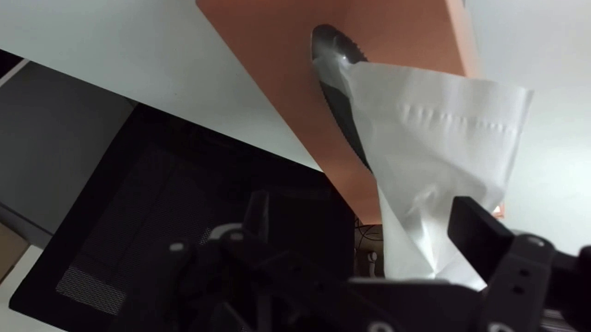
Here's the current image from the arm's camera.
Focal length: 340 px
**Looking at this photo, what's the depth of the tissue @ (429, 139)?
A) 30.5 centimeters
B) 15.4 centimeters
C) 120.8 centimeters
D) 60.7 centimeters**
B) 15.4 centimeters

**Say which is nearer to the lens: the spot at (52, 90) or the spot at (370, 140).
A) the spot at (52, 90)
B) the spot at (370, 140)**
B) the spot at (370, 140)

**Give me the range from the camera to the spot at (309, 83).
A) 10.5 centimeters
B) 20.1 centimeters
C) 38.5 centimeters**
B) 20.1 centimeters

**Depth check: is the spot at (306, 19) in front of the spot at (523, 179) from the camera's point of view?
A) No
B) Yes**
B) Yes

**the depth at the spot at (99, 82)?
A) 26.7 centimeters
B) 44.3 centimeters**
B) 44.3 centimeters

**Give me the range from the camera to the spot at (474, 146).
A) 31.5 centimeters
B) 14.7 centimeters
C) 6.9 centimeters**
B) 14.7 centimeters

